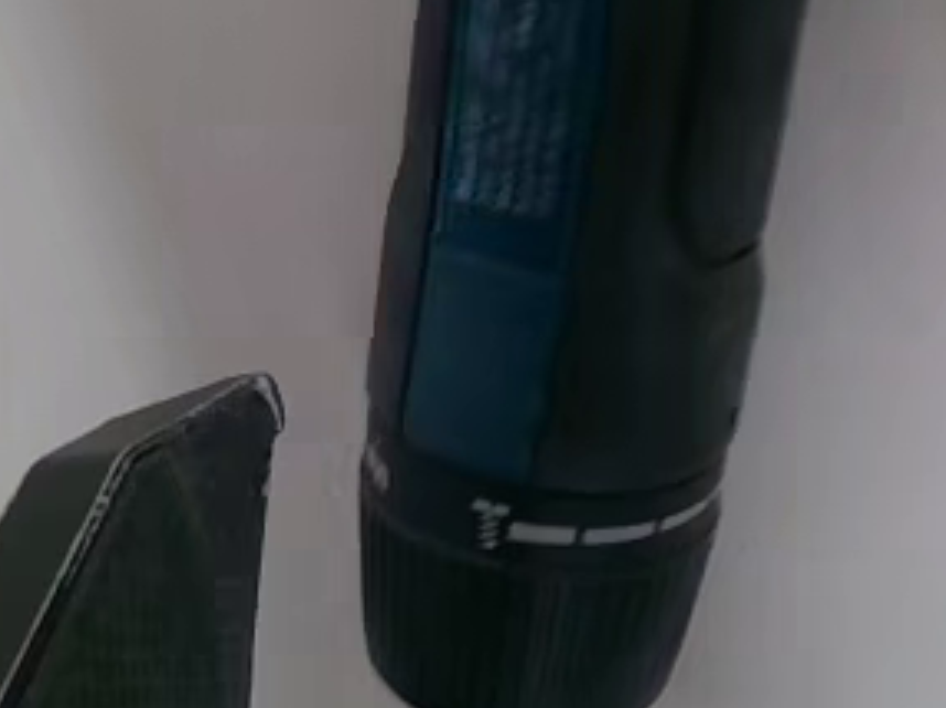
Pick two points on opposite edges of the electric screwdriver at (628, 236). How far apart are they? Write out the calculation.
True span ≈ 3.5 cm
Endpoints: (390, 213), (759, 249)
Span in pixels = √((759 − 390)² + (249 − 213)²) = 371 px
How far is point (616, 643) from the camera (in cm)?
13.5
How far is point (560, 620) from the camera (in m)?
0.132
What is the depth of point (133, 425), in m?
0.094
